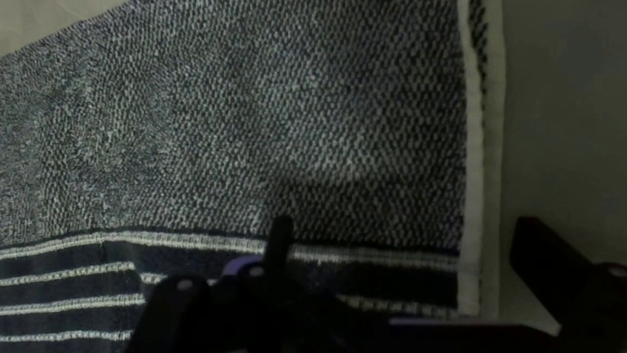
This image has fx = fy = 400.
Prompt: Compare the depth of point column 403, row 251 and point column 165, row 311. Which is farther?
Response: Point column 403, row 251

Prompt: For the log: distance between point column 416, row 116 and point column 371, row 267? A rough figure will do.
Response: 7cm

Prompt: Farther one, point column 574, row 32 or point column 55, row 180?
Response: Point column 55, row 180

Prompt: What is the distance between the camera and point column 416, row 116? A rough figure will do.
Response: 16cm

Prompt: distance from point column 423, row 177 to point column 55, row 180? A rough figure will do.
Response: 23cm

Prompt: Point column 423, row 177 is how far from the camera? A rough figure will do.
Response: 16cm

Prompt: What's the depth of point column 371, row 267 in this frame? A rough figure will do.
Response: 17cm

